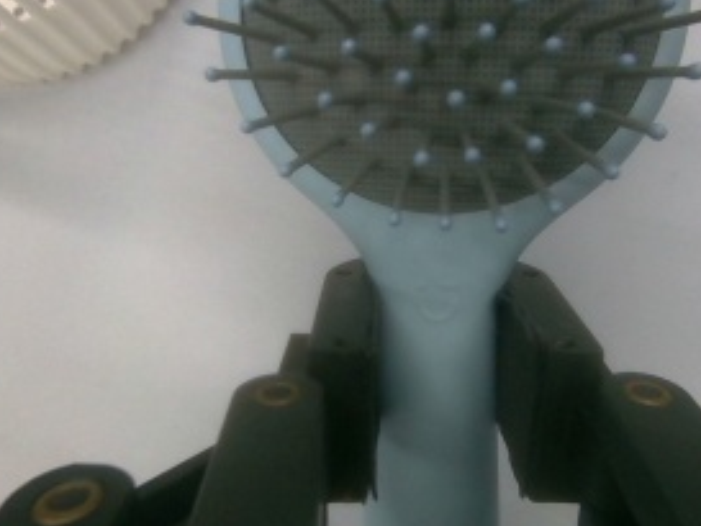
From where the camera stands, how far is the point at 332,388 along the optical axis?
7.4 centimetres

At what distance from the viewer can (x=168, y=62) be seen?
190 mm

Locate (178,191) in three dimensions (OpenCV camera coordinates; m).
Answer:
(-0.054, -0.023, 0.180)

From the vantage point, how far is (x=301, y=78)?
80 millimetres

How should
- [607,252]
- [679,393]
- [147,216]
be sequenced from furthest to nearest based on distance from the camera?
[147,216]
[607,252]
[679,393]

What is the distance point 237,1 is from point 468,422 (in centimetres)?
7.1

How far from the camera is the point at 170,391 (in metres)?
0.168

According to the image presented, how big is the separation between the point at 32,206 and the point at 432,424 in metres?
0.160

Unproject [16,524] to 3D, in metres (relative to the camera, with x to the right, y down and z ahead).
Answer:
(-0.032, 0.025, 0.054)

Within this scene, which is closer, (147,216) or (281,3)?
(281,3)

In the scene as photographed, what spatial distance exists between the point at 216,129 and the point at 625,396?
151 mm

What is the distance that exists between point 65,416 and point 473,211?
147 millimetres

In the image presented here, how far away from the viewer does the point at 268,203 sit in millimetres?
174

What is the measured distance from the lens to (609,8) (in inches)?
2.84

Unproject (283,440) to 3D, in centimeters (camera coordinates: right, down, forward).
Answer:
(-0.7, 1.9, 6.2)

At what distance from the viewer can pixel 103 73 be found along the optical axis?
19.3cm

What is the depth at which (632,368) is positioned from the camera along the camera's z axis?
148 millimetres

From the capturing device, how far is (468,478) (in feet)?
0.289

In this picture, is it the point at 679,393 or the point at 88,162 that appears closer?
the point at 679,393

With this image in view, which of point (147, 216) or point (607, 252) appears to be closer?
point (607, 252)

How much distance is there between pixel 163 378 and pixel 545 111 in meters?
0.136

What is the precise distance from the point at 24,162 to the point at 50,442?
0.092m

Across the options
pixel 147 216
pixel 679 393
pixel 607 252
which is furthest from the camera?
pixel 147 216
